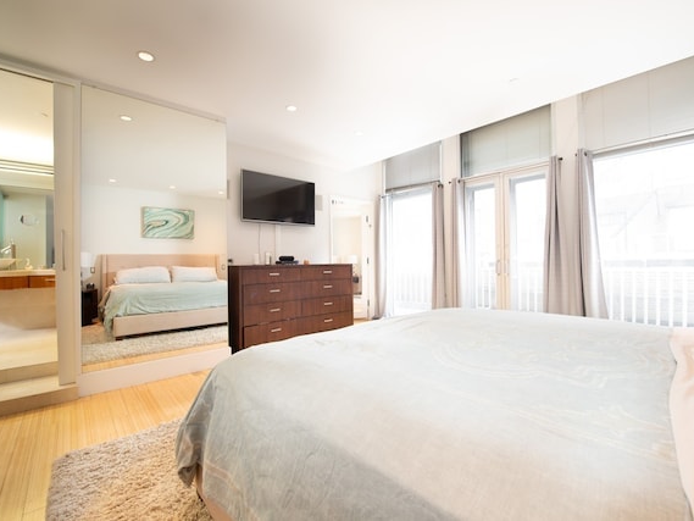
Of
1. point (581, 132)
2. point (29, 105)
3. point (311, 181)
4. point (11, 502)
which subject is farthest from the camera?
point (311, 181)

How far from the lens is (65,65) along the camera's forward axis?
7.74 ft

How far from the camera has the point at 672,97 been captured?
9.15ft

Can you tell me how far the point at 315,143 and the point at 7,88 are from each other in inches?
107

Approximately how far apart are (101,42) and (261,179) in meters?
2.07

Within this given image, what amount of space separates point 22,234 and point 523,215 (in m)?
5.70

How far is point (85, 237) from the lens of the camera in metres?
2.58

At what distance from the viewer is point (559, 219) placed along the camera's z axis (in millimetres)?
3375

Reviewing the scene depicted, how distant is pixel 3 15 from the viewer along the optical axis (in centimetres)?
189

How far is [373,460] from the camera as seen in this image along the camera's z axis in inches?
24.2

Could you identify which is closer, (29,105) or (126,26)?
(126,26)

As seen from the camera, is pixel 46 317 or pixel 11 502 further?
pixel 46 317

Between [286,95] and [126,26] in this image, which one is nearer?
[126,26]

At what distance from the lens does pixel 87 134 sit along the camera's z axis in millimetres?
2599

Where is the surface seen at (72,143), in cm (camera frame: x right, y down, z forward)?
(-221, -94, 251)

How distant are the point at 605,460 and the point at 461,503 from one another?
26 centimetres

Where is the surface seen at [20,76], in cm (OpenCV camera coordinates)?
(-248, -140, 238)

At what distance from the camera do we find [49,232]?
324cm

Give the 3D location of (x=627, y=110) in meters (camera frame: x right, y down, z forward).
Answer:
(2.85, -1.52, 3.03)

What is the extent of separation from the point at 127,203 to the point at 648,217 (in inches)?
194

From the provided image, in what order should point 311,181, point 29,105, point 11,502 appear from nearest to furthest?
point 11,502
point 29,105
point 311,181

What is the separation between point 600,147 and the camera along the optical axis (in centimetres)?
318

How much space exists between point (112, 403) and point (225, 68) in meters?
2.73
